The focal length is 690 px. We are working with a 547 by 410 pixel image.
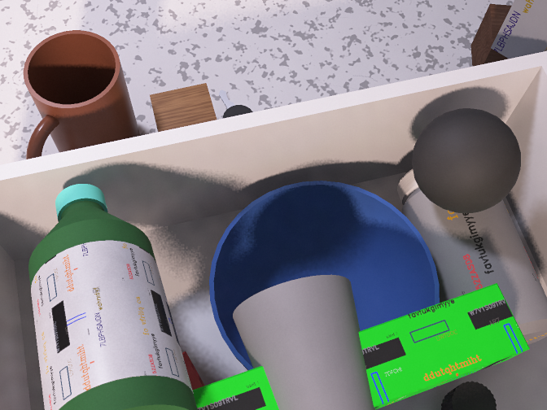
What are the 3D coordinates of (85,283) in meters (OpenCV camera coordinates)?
(-0.093, 0.039, 0.339)

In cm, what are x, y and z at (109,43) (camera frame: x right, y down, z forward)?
(-11.4, -11.3, 47.6)

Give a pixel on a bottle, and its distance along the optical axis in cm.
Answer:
[103, 314], 32.6 cm

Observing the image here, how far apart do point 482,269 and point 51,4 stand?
43.8 centimetres

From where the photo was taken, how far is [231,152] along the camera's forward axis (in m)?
0.449

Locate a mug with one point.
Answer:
[76,80]

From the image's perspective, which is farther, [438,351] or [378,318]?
[378,318]

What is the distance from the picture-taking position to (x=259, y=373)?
37.5cm

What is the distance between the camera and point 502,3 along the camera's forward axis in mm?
634

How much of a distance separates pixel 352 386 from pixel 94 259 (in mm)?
150

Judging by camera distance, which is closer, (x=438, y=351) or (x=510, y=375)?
(x=438, y=351)

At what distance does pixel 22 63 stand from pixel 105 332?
0.352 m

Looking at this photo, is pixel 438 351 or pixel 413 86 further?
pixel 413 86

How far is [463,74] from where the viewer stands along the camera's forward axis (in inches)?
17.71

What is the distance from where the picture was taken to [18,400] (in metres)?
0.438

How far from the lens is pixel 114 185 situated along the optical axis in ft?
1.467

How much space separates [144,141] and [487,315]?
0.228m

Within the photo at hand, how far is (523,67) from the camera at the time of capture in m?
0.454

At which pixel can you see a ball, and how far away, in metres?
[466,160], 0.407 metres

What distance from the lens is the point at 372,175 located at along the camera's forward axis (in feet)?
1.769
